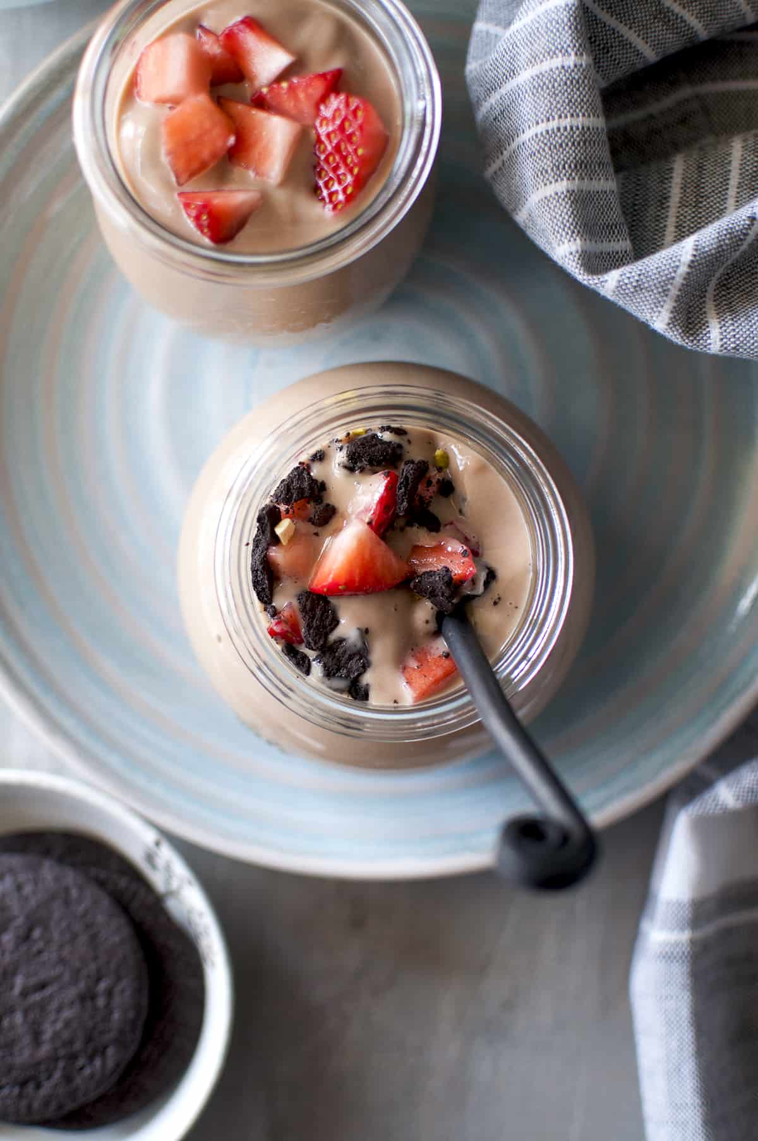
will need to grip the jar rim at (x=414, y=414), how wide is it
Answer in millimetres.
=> In reality, the jar rim at (x=414, y=414) is 72 mm wide.
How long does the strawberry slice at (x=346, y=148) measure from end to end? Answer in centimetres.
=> Measured along its longest side, the strawberry slice at (x=346, y=148) is about 2.3 cm.
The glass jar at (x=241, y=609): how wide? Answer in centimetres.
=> The real width of the glass jar at (x=241, y=609) is roughly 8.3 cm.
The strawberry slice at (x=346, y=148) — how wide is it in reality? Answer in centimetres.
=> Side to side, the width of the strawberry slice at (x=346, y=148) is about 1.4 cm.
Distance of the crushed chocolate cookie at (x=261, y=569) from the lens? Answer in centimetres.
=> From the viewpoint of this photo, the crushed chocolate cookie at (x=261, y=569) is 31.4 cm away.
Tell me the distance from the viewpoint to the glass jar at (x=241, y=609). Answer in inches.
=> The glass jar at (x=241, y=609) sits 12.6 in from the camera.
